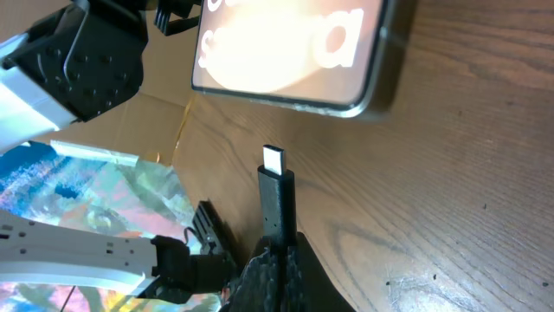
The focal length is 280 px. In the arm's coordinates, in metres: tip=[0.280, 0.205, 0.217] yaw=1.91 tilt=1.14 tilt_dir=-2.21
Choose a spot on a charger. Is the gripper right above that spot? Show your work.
Charger: pixel (279, 204)
Spot straight below the gripper: (487, 272)
Error right in the image: about 0.014 m, ignoring height (the point only appears left of the landing spot because of the viewpoint)
Error up in the image: about 0.014 m
Image right, in the arm's axes = (cos(yaw), sin(yaw)) = (cos(1.91), sin(1.91)) = (-0.333, 0.943)
Image up, in the arm's axes = (-sin(yaw), cos(yaw)) = (-0.943, -0.333)
Move = error right * image right + error up * image up = 0.014 * (-0.333, 0.943) + 0.014 * (-0.943, -0.333) = (-0.018, 0.009) m
Goal = tip + move = (0.280, 0.205) + (-0.018, 0.009) = (0.262, 0.214) m
Length of the move = sqrt((-0.018)^2 + 0.009^2) = 0.02012 m
Lined up (within 0.02 m)? 0.02012 >= 0.02, so no
